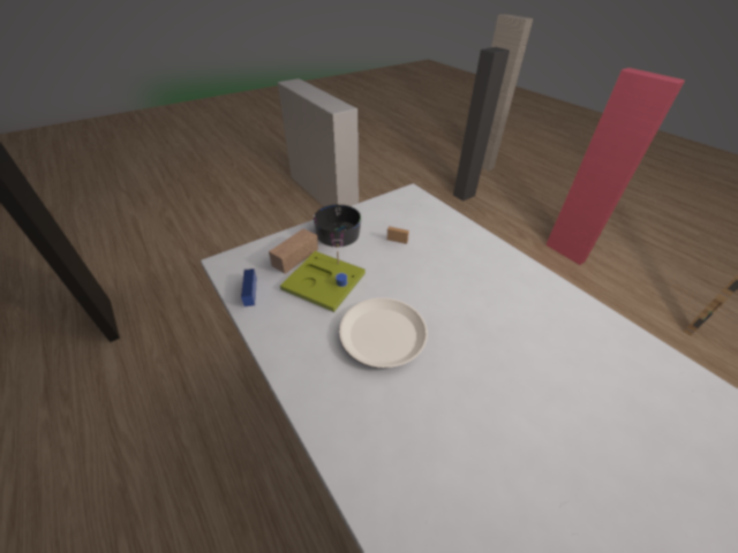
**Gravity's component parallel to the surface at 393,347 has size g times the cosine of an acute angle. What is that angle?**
about 90 deg

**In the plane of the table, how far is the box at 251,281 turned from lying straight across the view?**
about 80 deg

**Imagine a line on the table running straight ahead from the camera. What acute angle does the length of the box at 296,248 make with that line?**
about 36 deg

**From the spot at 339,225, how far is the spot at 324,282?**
about 238 millimetres

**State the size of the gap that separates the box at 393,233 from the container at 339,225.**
about 68 millimetres

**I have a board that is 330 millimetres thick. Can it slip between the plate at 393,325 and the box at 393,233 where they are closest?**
nope

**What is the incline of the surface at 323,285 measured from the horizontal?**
about 0 deg

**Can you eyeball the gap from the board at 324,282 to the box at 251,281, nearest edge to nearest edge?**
about 52 millimetres

